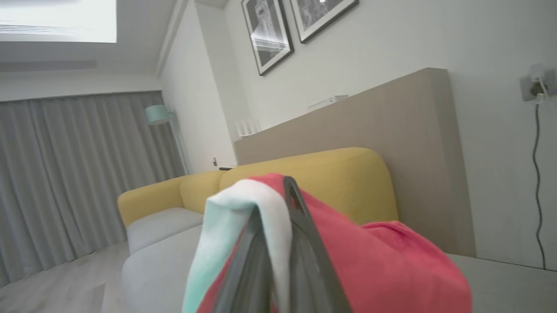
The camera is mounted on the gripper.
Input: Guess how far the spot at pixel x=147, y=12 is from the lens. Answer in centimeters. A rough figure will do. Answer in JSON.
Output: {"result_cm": 204}
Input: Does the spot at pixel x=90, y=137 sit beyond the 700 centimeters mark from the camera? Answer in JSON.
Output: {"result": false}
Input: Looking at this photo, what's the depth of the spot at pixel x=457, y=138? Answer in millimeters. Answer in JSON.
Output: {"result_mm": 806}
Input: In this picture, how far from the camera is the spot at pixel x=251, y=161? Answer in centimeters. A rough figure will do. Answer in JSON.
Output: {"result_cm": 173}
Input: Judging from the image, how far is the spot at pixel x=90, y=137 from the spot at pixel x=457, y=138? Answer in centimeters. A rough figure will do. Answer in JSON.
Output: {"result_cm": 373}
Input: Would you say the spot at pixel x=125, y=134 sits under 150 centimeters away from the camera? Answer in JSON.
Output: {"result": false}
